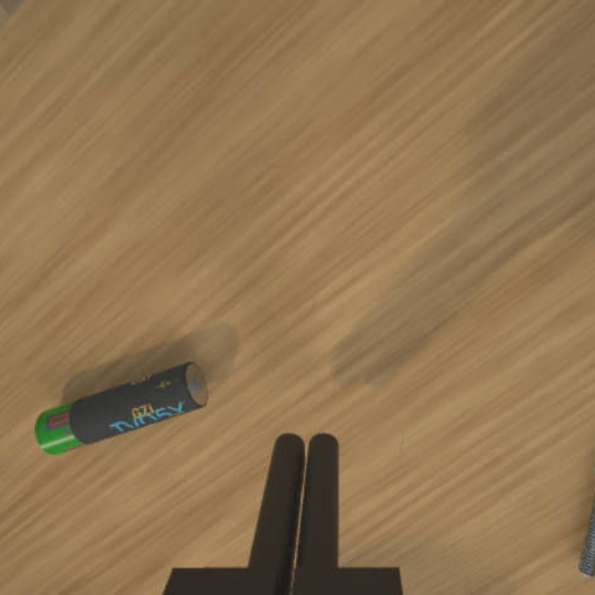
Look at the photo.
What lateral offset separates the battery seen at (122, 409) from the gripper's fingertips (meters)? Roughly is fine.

left: 0.05

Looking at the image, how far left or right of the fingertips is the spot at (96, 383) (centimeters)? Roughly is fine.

left: 7

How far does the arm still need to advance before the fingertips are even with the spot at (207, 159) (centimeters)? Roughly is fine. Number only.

2

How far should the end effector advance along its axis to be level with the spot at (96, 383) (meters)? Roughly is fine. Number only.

0.02

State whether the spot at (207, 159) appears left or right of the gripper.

left

